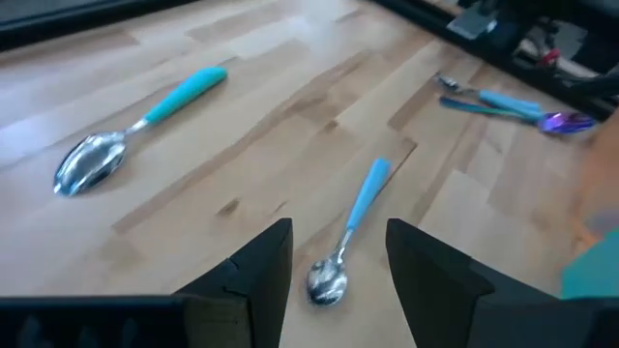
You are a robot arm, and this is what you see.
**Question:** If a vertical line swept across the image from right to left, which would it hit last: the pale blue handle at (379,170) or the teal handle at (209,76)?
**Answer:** The teal handle

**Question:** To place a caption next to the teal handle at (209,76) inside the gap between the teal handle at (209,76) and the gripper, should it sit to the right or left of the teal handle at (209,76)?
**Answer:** Right

